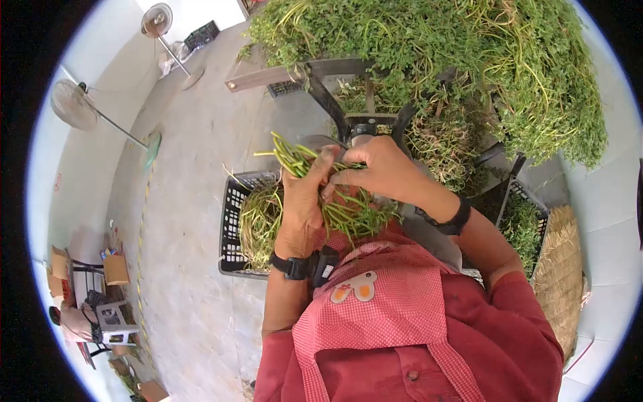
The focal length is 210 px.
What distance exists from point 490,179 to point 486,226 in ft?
3.671

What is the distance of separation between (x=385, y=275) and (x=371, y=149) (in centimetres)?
17.1

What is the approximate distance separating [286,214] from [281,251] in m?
0.056

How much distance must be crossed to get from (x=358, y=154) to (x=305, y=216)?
106 mm

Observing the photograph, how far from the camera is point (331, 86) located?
131.6 cm

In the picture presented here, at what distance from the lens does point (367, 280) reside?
271mm

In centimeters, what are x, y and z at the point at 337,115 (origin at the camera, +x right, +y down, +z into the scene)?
(-1.0, -30.2, 65.1)

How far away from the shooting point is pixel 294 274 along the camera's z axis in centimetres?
28.5

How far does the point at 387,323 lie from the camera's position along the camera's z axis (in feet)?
0.659

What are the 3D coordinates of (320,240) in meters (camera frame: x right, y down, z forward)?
(-0.032, 0.057, 0.325)

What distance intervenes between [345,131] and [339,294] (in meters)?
0.613

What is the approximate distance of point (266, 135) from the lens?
49.94 inches

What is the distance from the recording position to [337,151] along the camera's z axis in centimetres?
27.2

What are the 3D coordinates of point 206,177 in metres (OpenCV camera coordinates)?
(-0.965, -0.197, 1.253)

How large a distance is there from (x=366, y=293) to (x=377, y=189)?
12.9cm

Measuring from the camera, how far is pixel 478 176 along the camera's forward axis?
1.046 meters

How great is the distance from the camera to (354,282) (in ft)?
0.908

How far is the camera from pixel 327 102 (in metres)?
0.576
